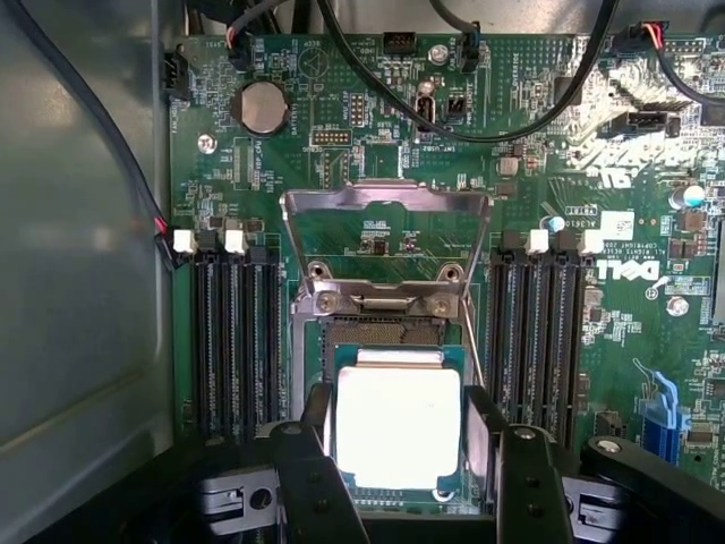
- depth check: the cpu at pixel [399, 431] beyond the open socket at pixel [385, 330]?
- nope
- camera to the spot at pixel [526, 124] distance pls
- 18.0 cm
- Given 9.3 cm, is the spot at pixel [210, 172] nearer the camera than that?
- nope
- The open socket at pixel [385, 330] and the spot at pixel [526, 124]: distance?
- 10.2 cm
